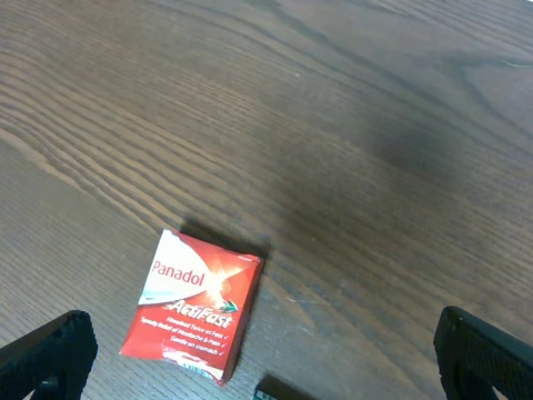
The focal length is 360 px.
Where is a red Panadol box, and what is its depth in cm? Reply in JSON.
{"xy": [188, 327], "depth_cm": 22.6}
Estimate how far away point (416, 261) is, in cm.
26.4
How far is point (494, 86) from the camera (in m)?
0.30
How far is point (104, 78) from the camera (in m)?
0.34
